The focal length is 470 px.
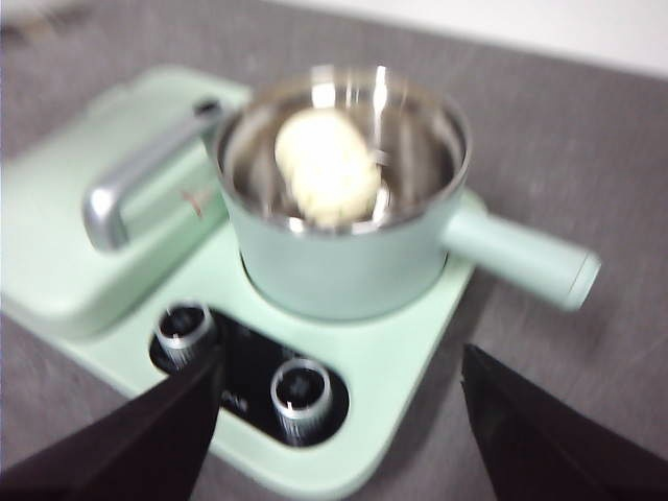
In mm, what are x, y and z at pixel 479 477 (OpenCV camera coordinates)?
(85, 141, 291)

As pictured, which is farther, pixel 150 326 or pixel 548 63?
pixel 548 63

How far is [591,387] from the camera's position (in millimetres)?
328

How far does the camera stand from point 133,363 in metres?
0.288

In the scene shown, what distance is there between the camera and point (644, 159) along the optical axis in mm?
495

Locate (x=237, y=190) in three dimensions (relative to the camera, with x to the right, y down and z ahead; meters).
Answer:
(-0.063, -0.035, 0.282)

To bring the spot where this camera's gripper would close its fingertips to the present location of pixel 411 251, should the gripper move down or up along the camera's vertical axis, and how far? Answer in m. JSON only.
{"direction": "up", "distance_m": 0.028}

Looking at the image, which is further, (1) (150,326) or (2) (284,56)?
(2) (284,56)

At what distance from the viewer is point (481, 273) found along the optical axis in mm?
399

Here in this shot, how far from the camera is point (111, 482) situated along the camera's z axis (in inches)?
2.87

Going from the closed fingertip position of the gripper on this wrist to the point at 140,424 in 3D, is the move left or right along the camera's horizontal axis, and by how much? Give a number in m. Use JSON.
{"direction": "left", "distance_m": 0.037}

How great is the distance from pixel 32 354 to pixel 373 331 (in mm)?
260

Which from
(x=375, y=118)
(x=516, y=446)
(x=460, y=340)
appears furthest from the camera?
(x=460, y=340)

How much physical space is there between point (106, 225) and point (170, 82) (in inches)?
8.53

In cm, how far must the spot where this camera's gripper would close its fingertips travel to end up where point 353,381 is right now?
16.1

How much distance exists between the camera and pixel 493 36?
67.8 centimetres

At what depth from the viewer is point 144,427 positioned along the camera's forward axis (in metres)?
0.083

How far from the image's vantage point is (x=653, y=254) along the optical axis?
1.337ft

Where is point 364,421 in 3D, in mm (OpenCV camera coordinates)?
(12, 95, 260)

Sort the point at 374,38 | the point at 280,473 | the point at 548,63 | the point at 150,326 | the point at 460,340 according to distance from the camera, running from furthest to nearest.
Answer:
the point at 374,38
the point at 548,63
the point at 460,340
the point at 150,326
the point at 280,473

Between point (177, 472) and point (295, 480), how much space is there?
0.531 ft

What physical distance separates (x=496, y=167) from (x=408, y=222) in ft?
0.934

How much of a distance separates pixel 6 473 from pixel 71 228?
0.935 feet

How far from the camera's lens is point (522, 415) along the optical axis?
0.087m

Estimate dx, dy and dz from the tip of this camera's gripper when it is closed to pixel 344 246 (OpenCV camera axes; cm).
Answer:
(0.0, -3.1, 12.4)

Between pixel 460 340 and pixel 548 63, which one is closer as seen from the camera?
pixel 460 340

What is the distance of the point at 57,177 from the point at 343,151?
22.3 centimetres
